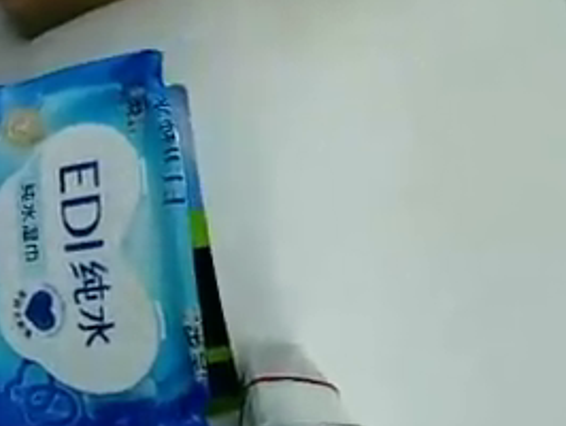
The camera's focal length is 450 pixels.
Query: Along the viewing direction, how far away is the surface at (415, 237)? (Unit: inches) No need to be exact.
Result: Around 8 inches.
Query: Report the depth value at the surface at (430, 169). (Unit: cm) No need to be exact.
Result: The depth is 22 centimeters.
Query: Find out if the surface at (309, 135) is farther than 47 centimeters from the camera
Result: no
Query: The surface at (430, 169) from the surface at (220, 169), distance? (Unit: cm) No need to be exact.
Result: Around 11 centimeters.
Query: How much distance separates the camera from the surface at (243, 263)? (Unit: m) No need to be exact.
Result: It's 0.21 meters away.
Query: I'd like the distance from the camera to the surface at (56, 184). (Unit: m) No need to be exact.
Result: Looks like 0.17 meters.
